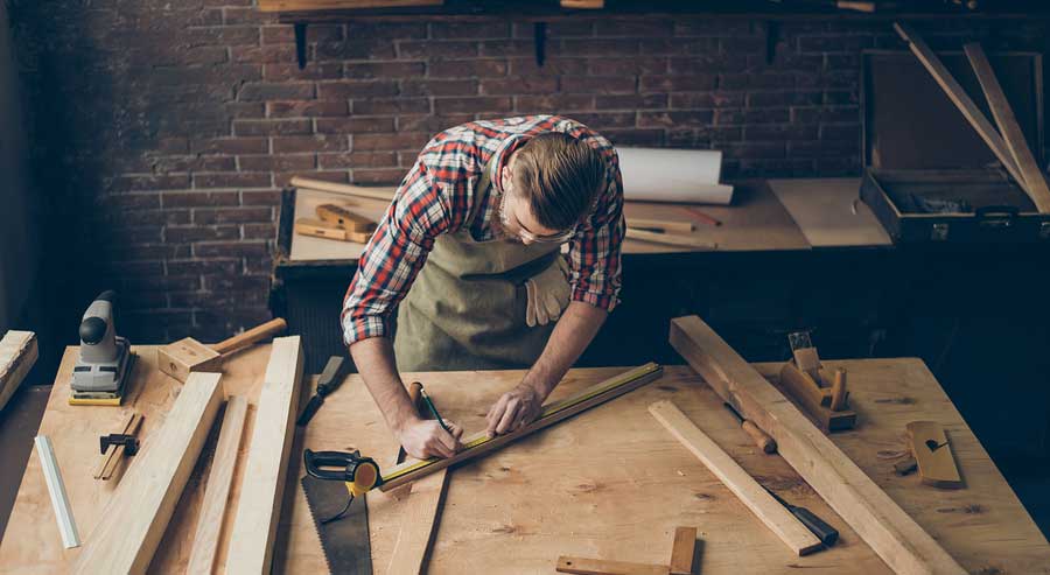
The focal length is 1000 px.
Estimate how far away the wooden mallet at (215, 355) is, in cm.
237.7
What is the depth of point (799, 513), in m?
1.927
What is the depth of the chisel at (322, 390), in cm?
233.6
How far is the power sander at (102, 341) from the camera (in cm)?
224.2
